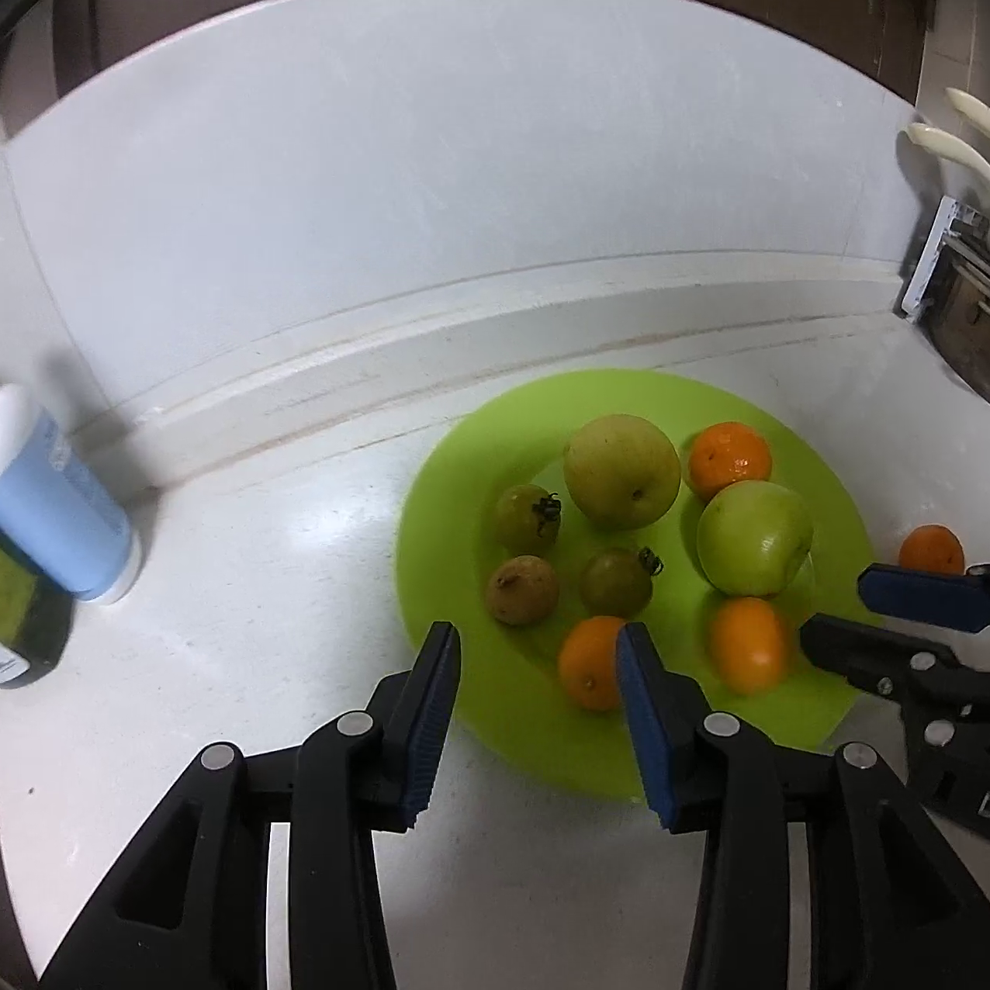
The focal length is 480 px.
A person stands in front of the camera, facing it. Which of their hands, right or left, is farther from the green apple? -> right
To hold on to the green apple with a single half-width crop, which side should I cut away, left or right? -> left
